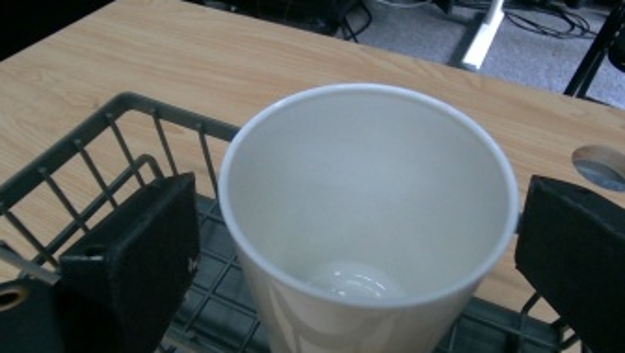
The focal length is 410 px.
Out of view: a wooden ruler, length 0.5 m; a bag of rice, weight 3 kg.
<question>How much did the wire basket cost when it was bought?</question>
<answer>The photo can't show what the basket cost.</answer>
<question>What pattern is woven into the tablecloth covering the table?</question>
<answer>No tablecloth; the wood-look top is bare.</answer>
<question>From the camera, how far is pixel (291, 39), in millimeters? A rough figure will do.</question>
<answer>439 millimetres, roughly.</answer>
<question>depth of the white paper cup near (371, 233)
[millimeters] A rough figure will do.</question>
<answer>About 159 millimetres.</answer>
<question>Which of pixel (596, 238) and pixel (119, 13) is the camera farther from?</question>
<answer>Looks like pixel (119, 13).</answer>
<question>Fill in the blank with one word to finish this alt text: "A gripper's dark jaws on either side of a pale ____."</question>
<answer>Cup</answer>
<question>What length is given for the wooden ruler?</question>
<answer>0.5 m</answer>
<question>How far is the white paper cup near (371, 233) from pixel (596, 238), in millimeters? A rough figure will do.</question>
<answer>I'd say 92 millimetres.</answer>
